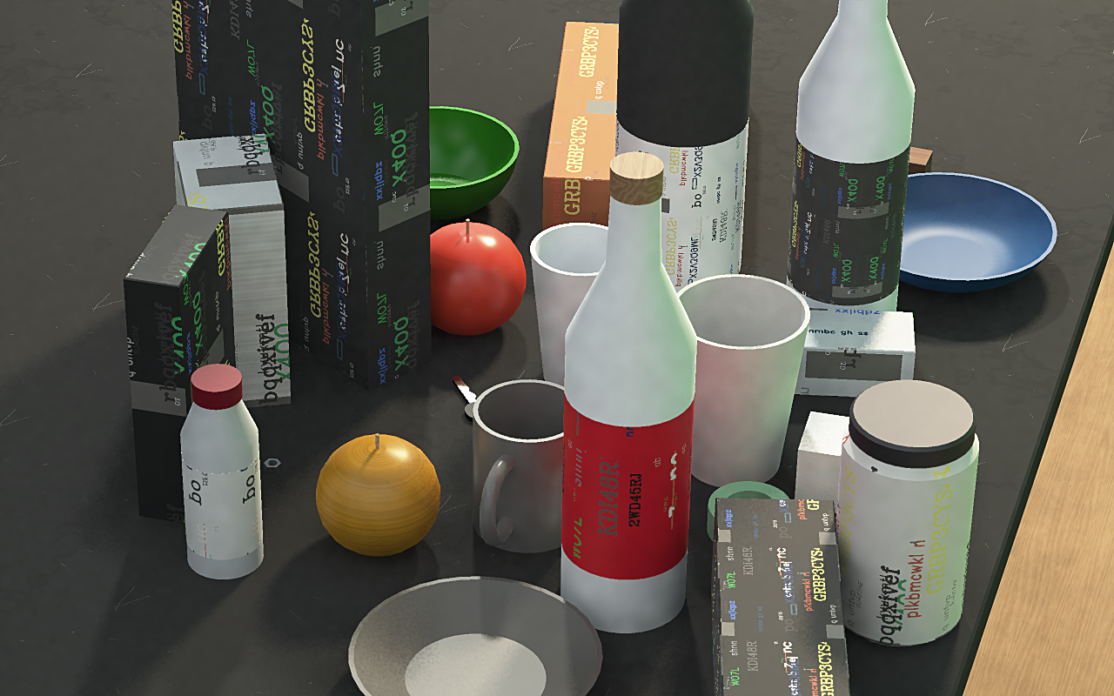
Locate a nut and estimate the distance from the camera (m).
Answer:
[272,465], 2.086 m

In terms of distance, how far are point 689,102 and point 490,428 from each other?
0.847ft

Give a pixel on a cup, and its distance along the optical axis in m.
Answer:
(743, 373), 2.012 m

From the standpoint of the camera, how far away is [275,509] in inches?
80.60

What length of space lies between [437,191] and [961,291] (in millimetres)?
374

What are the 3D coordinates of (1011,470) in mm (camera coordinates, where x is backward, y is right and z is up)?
(-2095, 293, -79)

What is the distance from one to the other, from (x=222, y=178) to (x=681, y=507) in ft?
1.280

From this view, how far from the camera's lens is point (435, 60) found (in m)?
2.549

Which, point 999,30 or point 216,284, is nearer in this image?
point 216,284

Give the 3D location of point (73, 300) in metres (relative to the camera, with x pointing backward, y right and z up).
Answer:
(-2.248, -0.334, 0.033)

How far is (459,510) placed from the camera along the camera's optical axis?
6.723ft

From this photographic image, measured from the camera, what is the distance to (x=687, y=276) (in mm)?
2181

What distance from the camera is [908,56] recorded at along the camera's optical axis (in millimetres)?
2565

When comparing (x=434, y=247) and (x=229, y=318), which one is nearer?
(x=229, y=318)

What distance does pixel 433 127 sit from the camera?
2395 millimetres

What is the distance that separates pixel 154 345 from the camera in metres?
1.963

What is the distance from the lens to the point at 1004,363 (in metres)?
2.200

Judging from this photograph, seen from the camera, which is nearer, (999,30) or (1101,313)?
(999,30)

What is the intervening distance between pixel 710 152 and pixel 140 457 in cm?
42.5
